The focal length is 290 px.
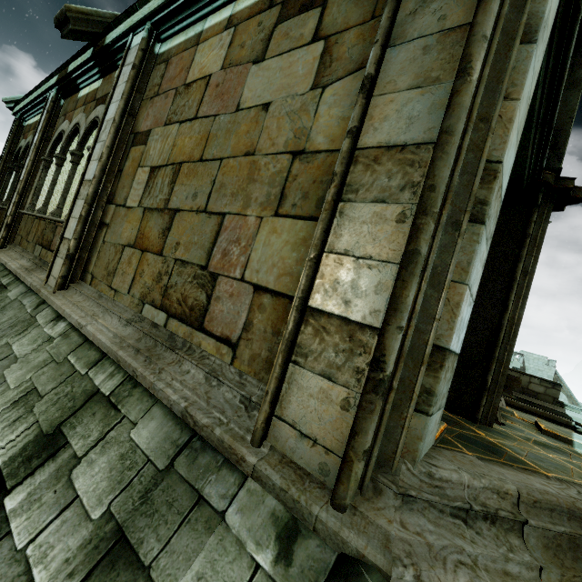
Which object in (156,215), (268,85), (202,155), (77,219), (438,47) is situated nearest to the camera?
(438,47)

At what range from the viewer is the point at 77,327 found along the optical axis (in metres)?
2.97

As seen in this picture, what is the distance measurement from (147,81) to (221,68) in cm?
172

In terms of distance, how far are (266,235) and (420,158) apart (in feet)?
3.56

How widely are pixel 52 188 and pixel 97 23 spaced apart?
301cm

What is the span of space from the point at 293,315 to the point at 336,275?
0.32 meters

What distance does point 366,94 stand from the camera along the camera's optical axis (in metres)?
1.63

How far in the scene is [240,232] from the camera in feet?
7.43

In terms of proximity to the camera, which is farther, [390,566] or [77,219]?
[77,219]

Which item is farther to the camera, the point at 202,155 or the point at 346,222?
the point at 202,155

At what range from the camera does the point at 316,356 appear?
4.91 feet

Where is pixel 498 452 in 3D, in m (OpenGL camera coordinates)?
(2.29, -1.78, -3.21)

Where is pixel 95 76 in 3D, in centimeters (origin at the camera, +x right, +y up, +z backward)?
(-365, 398, -541)

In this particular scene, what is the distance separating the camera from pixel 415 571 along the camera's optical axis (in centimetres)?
107

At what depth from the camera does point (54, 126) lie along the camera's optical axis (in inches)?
259

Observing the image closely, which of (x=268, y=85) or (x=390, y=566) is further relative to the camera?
(x=268, y=85)

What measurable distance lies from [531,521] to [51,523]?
2368mm

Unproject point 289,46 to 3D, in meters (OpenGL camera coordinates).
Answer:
(-0.01, 2.03, -2.41)

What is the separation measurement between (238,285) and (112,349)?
51.3 inches

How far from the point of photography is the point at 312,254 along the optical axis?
63.1 inches

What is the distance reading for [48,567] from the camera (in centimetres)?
137

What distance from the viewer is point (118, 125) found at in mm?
3924

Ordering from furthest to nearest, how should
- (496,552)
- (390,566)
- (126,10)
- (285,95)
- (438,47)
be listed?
1. (126,10)
2. (285,95)
3. (438,47)
4. (496,552)
5. (390,566)
